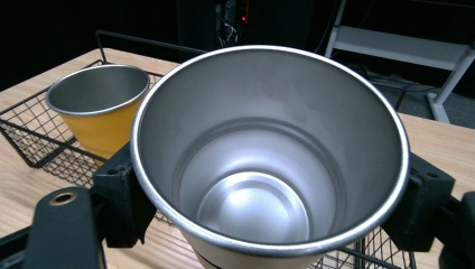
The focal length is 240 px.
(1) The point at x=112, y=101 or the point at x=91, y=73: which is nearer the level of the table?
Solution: point at x=112, y=101
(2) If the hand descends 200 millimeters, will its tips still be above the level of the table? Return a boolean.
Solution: false
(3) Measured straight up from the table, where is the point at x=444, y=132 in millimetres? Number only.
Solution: 0
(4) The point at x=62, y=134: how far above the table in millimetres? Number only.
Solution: 0
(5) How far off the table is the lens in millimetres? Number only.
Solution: 226
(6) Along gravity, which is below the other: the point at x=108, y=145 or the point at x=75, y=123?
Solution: point at x=108, y=145
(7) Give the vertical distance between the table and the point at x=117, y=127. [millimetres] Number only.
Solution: 93
